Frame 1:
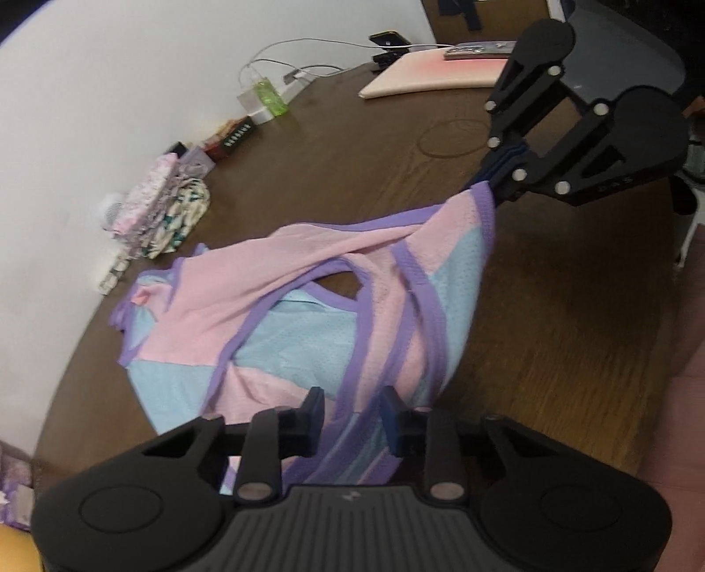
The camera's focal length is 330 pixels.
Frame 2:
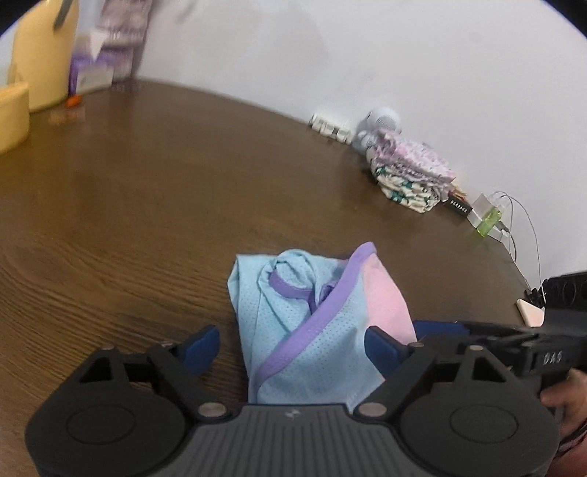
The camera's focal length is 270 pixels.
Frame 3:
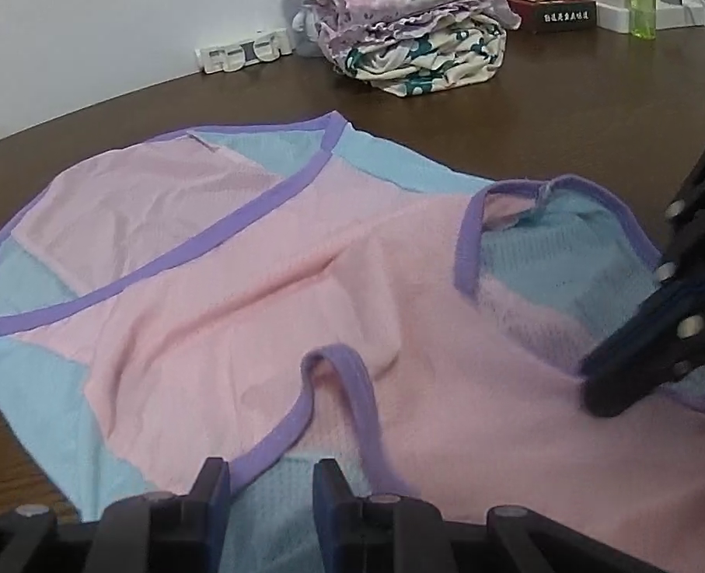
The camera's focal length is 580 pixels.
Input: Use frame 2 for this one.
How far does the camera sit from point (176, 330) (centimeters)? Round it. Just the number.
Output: 17
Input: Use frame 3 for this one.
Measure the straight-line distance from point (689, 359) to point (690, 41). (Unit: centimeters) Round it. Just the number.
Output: 64
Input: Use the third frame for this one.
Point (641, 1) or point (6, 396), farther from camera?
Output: point (641, 1)
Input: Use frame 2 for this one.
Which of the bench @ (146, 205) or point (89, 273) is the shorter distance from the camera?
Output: point (89, 273)
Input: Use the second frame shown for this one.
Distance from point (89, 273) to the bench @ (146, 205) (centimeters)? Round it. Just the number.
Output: 9
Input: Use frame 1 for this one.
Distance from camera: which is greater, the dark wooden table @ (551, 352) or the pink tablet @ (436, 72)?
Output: pink tablet
